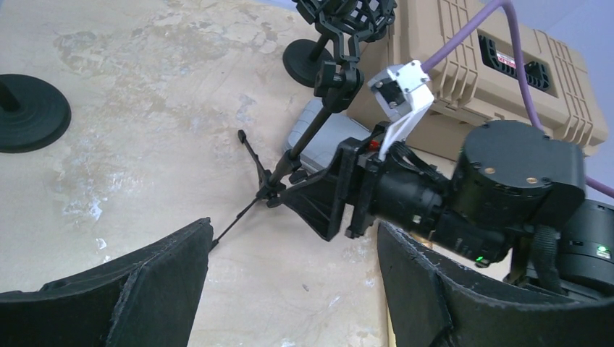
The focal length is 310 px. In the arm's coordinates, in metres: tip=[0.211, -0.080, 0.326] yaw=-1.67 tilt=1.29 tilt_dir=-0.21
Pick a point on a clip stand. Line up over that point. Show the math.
Clip stand: pixel (35, 108)
Going straight down, the gripper lands at: (220, 285)
Gap right in the image ≈ -0.260 m
Gap up in the image ≈ 0.205 m
Image right, in the arm's axes = (cos(yaw), sin(yaw)) = (cos(-1.67), sin(-1.67)) = (-0.099, -0.995)
Image up, in the arm's axes = (-sin(yaw), cos(yaw)) = (0.995, -0.099)
Move = gap right × image right + gap up × image up = -0.260 × (-0.099, -0.995) + 0.205 × (0.995, -0.099) = (0.230, 0.238) m
New position = tip + move = (0.211, -0.080) + (0.230, 0.238) = (0.441, 0.158) m
Length of the move = √(0.230² + 0.238²) = 0.331 m
Lined up already (within 0.02 m)? 0.331 ≥ 0.02, so no
